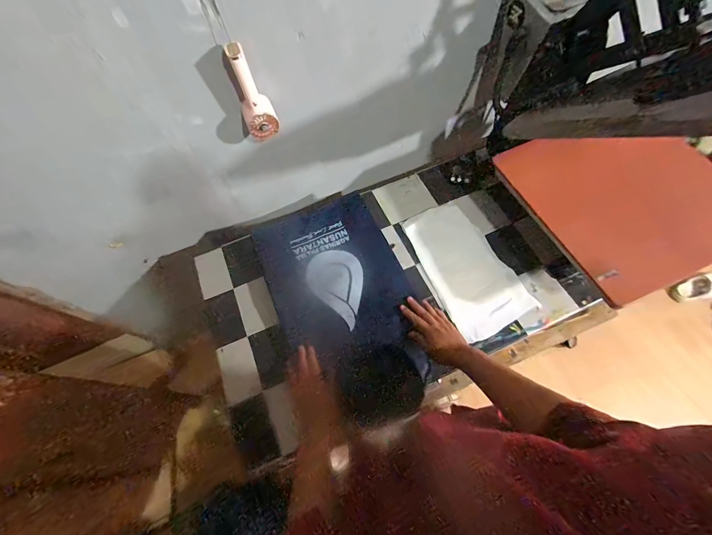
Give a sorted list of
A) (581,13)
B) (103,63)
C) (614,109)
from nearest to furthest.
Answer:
(103,63) → (581,13) → (614,109)

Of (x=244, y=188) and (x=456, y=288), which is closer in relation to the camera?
(x=456, y=288)

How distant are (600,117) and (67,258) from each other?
4.219 feet

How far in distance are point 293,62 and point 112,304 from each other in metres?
0.823

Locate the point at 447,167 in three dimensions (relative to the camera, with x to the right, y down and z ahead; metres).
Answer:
(0.246, -0.268, 0.864)

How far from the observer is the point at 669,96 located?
687 mm

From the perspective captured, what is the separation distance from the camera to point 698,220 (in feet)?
2.589

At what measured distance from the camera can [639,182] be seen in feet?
2.783

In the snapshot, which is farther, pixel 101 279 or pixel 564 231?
pixel 564 231

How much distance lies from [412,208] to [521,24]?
0.432 meters

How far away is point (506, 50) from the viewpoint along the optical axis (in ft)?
2.366

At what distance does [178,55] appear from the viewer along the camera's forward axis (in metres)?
0.537

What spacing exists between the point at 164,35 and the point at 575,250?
1282 mm

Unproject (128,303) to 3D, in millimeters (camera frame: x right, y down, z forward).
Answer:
(-661, 104, 936)

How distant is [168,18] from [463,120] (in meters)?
0.733

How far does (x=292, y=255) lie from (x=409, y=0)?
0.567 m

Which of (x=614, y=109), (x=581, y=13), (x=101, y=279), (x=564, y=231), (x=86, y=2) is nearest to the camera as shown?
(x=86, y=2)

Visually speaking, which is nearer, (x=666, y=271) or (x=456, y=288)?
(x=456, y=288)

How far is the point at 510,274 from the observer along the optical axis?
0.752m

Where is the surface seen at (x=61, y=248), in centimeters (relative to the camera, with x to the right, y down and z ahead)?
(-70.4, -4.5, 77.0)

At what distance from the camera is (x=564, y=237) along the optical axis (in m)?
1.130

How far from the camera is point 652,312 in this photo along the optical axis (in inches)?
59.24

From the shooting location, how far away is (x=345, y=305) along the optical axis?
28.55 inches
